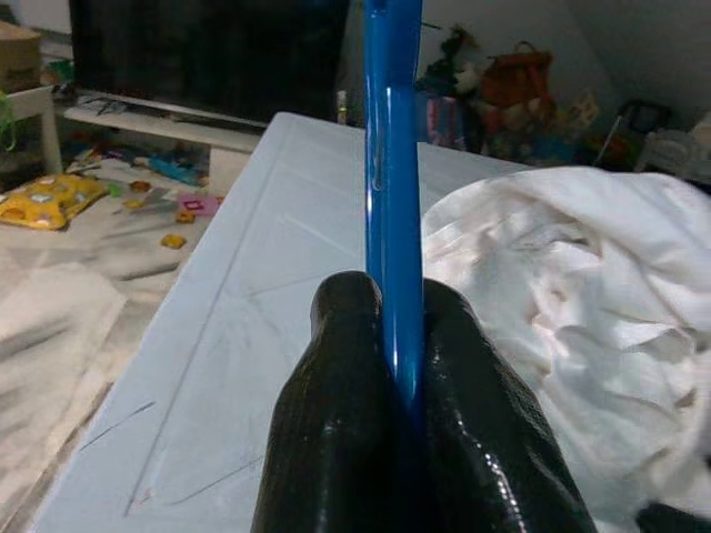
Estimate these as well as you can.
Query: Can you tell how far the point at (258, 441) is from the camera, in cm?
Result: 20.5 centimetres
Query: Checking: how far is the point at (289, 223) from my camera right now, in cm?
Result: 41.4 centimetres
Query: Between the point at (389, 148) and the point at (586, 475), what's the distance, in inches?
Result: 7.8 inches
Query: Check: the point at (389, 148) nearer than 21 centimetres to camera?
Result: Yes
